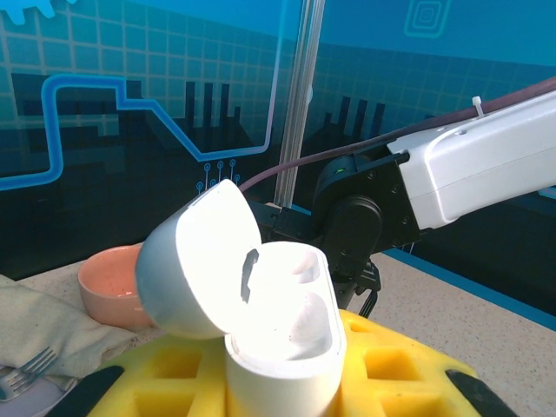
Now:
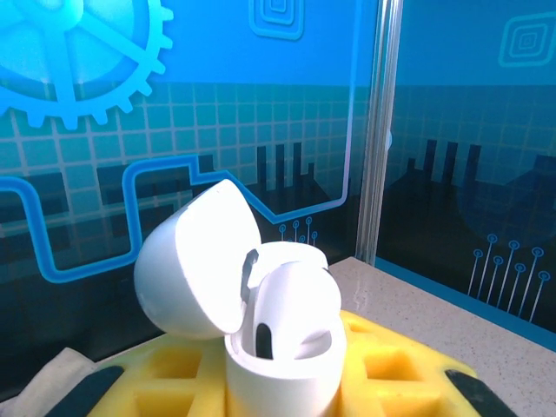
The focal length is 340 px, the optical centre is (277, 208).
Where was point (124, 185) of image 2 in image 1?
[44, 98]
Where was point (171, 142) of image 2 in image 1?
[97, 59]
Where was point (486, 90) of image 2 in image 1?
[392, 55]
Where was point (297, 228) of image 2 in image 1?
[221, 168]
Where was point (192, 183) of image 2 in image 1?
[118, 108]
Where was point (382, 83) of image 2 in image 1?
[307, 39]
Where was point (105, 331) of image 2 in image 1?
[19, 252]
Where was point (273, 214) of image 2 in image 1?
[199, 151]
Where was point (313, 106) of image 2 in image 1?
[242, 50]
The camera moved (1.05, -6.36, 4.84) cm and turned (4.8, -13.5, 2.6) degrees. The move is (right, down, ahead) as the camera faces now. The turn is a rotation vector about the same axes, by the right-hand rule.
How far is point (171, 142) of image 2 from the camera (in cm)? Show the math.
In image 1: (97, 59)
Lens distortion: small
With the camera's turn undone = (97, 59) rotated by (-4.8, 13.5, -2.6) degrees = (188, 109)
Parallax in y = 109 - 142 = -33 px
Pixels from centre = 109 - 208 = -99 px
Depth = (focal length * move down - pixels from centre * move ahead) / parallax = (340 * (-6.36) - (-99) * 4.84) / (-33) = (-2162.4 - (-479.16)) / (-33) = -1683.24 / (-33) = 51.0 cm
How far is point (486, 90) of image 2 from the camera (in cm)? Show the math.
In image 1: (392, 55)
Lens distortion: small
With the camera's turn undone = (392, 55) rotated by (-4.8, 13.5, -2.6) degrees = (477, 66)
Parallax in y = 66 - 90 = -24 px
Pixels from centre = 66 - 208 = -142 px
Depth = (focal length * move down - pixels from centre * move ahead) / parallax = (340 * (-6.36) - (-142) * 4.84) / (-24) = (-2162.4 - (-687.28)) / (-24) = -1475.12 / (-24) = 61.5 cm
